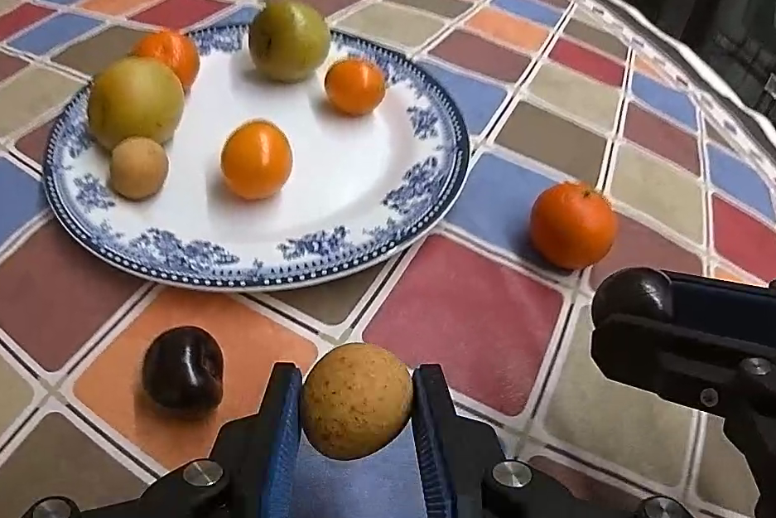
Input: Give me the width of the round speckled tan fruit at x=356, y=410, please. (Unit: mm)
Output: Approximately 25 mm
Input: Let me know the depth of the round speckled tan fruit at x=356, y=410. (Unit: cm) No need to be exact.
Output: Approximately 11 cm
